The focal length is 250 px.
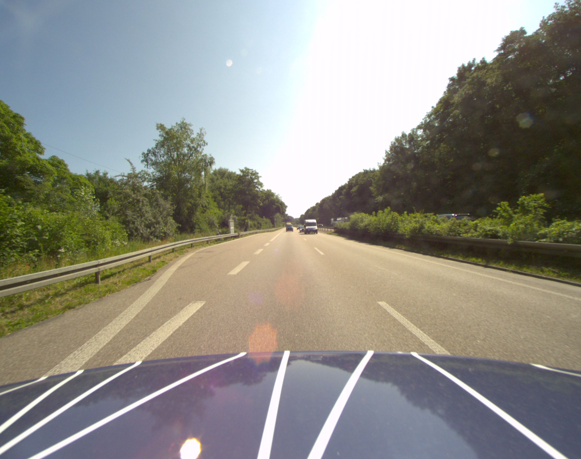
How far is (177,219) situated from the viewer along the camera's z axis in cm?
2394

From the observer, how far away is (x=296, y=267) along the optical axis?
9.65 meters

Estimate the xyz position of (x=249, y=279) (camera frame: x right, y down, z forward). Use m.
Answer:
(-1.30, 1.58, 7.77)

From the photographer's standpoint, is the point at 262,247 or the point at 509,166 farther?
the point at 509,166

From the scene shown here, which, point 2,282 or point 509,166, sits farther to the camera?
point 509,166

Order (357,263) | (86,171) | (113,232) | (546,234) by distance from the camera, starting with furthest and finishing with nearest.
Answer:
(86,171), (113,232), (357,263), (546,234)

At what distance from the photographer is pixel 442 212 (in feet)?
126

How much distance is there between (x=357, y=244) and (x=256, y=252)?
7.50m

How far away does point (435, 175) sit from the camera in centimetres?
4032

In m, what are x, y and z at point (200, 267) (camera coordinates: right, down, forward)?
(-3.75, 1.58, 10.29)

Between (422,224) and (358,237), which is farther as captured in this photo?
(358,237)

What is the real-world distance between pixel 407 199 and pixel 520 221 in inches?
1855

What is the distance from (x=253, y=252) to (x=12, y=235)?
34.6 feet

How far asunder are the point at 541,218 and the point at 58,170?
111ft

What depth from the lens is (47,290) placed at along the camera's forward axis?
5.15 m

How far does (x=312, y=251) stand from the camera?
49.2 ft

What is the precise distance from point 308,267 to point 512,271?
20.3 feet

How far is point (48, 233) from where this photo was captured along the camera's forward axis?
26.0 ft

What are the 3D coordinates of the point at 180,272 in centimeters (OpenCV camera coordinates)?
(-416, 160, 929)

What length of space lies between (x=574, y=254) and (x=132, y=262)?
1268 centimetres

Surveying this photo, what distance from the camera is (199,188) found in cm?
2512

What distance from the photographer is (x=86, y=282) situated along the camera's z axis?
6.76m

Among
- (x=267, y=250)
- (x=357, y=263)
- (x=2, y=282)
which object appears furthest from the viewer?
(x=267, y=250)
